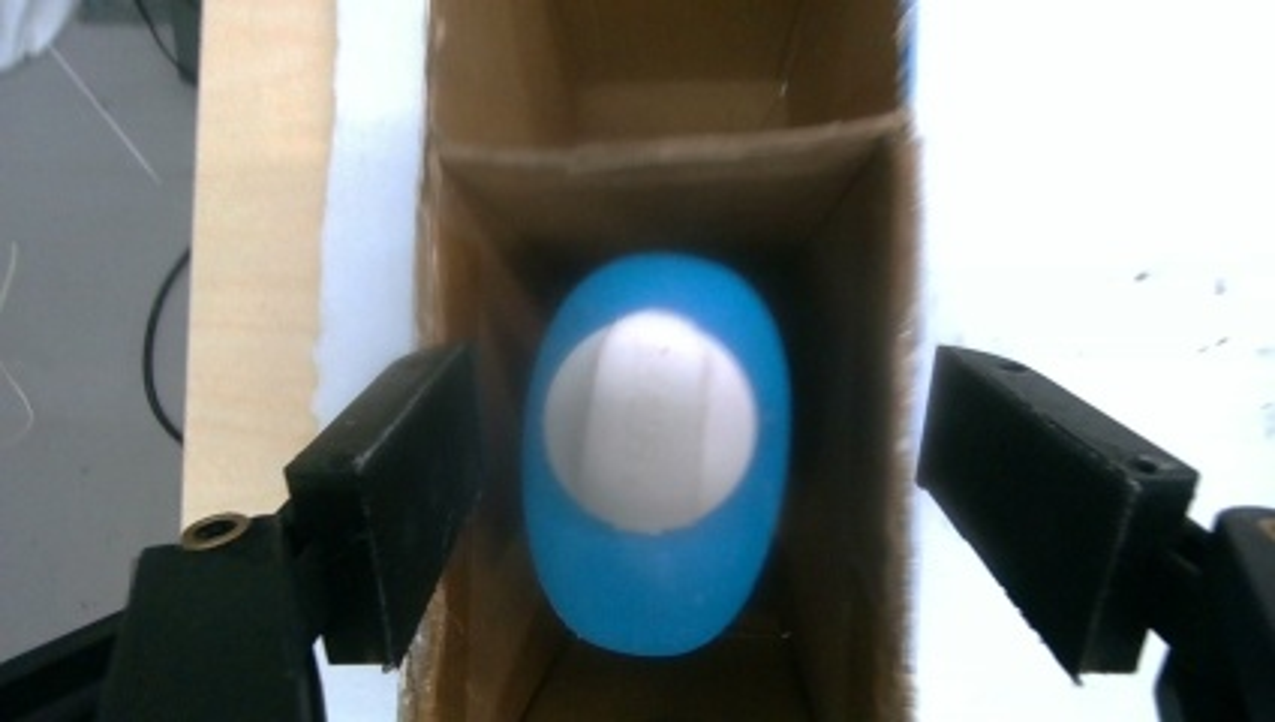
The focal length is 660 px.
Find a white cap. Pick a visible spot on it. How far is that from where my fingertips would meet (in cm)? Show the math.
Where the fingertips would meet: at (693, 404), depth ~ 11.4 cm
White cap: at (648, 404), depth ~ 9.3 cm
Ahead = object depth - fingertip depth = 9.3 - 11.4 = -2.1 cm
Right of the fingertips ~ -0.8 cm
Down from the fingertips ~ -0.1 cm
Straight-line distance = sqrt(ahead**2 + right**2 + down**2) = sqrt((-2.1)**2 + (-0.8)**2 + (-0.1)**2) = 2.2 cm
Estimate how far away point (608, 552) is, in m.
0.113
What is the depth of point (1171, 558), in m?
0.066
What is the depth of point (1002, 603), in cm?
27.3
